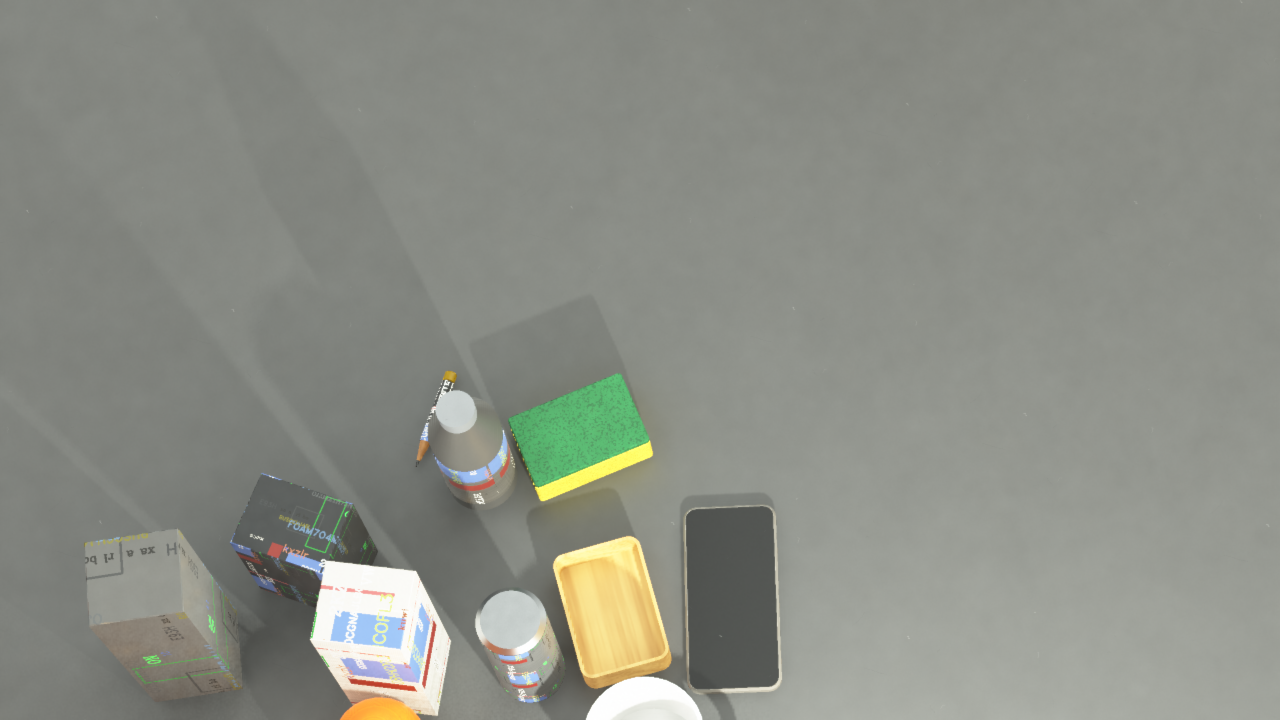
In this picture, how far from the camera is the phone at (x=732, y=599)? approximately 2.27 m
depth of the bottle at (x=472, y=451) approximately 2.23 m
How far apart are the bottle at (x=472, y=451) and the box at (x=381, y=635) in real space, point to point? approximately 0.18 m
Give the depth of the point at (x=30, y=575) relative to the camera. approximately 2.34 m
